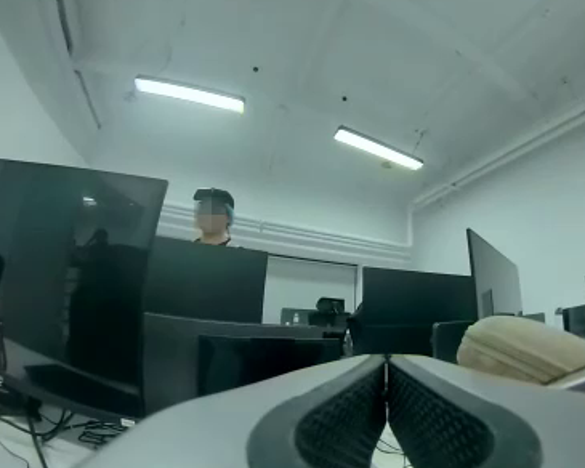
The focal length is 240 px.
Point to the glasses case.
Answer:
(528, 348)

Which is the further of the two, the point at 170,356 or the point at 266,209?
the point at 266,209

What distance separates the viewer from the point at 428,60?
1.828m

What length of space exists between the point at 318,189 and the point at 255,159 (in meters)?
1.030

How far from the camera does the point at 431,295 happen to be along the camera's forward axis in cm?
86.3

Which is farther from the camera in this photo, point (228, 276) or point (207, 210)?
point (207, 210)

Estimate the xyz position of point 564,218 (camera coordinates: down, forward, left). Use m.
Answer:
(-0.150, 1.327, -2.513)

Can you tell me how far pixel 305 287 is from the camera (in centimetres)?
364.8

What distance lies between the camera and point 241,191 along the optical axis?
351.2 centimetres

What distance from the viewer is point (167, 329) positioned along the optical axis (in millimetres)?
506

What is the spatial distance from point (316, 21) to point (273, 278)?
3.189 metres

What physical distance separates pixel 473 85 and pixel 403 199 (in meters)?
2.223

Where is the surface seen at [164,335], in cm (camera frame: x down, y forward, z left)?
(20.7, 50.1, 27.9)

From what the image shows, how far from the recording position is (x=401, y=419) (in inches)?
3.25

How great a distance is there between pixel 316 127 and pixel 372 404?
3.357 meters

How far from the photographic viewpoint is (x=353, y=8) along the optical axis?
1.643m

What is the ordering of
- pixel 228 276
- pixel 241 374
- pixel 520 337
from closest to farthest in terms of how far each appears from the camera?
pixel 520 337, pixel 241 374, pixel 228 276

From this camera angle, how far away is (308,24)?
191.0cm
